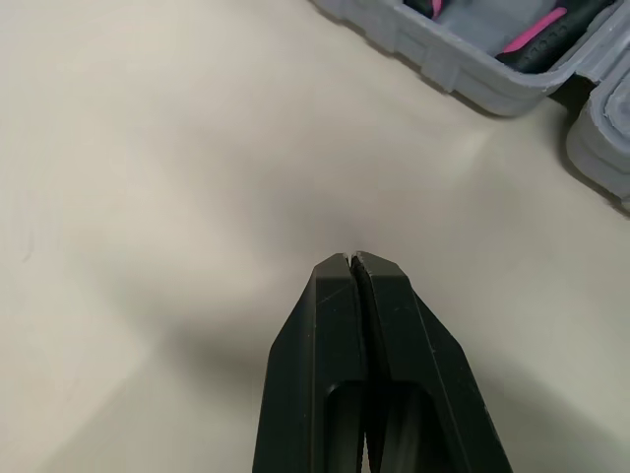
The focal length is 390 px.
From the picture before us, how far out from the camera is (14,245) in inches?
4.63

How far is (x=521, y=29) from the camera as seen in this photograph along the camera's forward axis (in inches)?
5.46

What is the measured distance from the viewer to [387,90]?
0.136 meters

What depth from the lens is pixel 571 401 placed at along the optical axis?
101mm

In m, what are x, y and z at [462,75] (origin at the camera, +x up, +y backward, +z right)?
(0.052, -0.127, 0.048)

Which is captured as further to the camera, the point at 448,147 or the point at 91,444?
the point at 448,147

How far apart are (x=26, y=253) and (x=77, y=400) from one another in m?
0.048

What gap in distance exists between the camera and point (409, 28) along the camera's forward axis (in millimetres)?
127

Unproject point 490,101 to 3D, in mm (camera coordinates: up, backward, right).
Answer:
(44, -128, 58)

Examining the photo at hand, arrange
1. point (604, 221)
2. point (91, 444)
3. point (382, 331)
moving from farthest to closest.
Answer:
point (604, 221) → point (91, 444) → point (382, 331)

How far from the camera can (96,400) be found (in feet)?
0.334

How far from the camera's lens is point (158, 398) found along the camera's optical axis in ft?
0.334

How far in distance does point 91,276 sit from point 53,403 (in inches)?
1.38

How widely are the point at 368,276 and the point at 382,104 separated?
3.09 inches

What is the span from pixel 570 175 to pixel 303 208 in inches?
3.43

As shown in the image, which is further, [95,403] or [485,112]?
[485,112]

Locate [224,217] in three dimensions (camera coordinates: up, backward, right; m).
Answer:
(0.005, -0.120, -0.028)

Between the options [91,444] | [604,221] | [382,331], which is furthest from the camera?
[604,221]

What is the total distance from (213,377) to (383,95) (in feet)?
0.348

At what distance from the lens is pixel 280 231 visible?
11.8 centimetres

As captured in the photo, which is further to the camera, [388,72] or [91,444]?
[388,72]

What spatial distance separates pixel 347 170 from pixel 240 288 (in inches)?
1.96

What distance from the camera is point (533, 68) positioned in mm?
123
